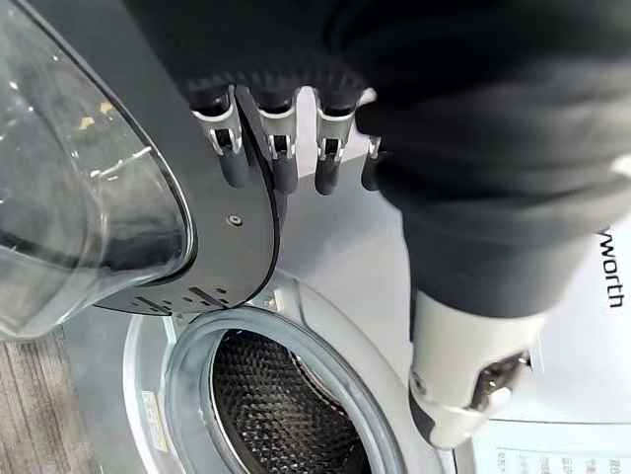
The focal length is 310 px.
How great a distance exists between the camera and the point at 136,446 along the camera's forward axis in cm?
52.7

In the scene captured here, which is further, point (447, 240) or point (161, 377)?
point (161, 377)

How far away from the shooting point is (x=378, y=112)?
0.063 meters

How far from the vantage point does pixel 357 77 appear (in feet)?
0.203

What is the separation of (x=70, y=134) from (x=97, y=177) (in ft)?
0.097

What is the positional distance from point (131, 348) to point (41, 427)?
0.766 ft

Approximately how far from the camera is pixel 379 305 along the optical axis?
28.1 cm

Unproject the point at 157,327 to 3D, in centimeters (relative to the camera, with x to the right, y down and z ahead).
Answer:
(-24.4, 10.9, 46.0)

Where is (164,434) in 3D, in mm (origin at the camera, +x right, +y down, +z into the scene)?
(-252, 291, 496)

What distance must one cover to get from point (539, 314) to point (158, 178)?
0.206 meters

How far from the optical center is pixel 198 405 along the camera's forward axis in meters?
0.498

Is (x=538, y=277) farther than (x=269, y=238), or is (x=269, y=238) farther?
(x=269, y=238)

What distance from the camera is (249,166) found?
0.162m

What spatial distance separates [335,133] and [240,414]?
0.522 meters

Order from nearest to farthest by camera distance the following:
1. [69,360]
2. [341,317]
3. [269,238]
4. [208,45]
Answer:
[208,45]
[269,238]
[341,317]
[69,360]

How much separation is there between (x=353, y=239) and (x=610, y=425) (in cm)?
23.2

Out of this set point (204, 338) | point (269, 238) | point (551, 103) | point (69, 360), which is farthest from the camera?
point (69, 360)

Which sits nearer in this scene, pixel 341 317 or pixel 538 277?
pixel 538 277

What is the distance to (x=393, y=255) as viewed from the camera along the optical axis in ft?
0.878

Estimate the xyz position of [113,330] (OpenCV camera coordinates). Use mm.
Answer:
(-346, 127, 515)

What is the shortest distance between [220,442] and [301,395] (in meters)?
0.151

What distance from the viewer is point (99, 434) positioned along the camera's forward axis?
0.591 meters

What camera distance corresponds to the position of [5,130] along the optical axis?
160 mm
